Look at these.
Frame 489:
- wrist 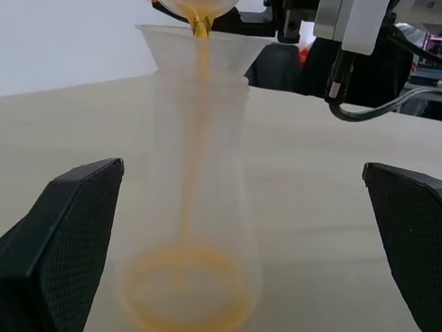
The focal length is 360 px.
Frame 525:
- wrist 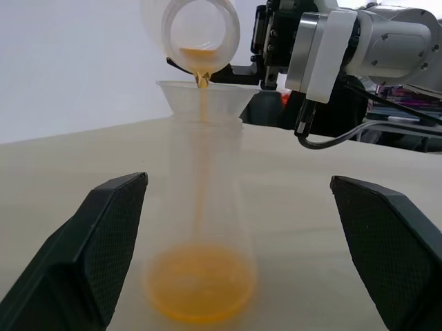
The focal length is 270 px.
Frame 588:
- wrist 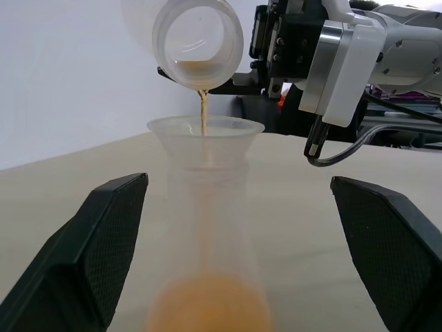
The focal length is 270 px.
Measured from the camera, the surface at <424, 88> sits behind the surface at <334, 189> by 4 inches.
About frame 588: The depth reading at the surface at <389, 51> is 7 inches.
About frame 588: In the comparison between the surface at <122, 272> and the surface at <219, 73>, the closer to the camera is the surface at <122, 272>.
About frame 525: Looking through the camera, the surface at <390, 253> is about 3 inches away.
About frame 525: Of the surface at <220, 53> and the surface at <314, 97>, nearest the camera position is the surface at <314, 97>.
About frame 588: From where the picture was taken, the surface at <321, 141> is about 7 inches away.
